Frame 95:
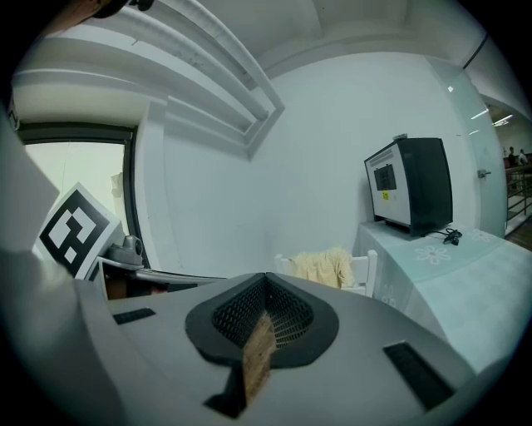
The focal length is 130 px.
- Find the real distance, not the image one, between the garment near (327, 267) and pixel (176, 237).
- 70.7 centimetres
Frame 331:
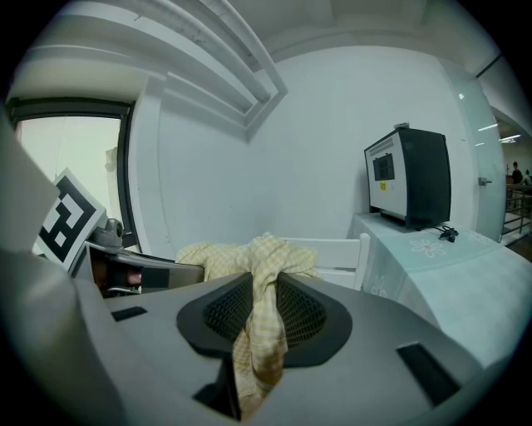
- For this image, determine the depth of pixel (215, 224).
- 84.9 centimetres
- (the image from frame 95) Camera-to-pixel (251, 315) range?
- 8.1 centimetres
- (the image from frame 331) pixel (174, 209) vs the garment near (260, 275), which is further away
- Pixel (174, 209)
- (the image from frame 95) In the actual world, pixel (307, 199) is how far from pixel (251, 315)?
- 111.1 centimetres
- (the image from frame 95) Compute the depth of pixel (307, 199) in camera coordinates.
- 110.3 centimetres
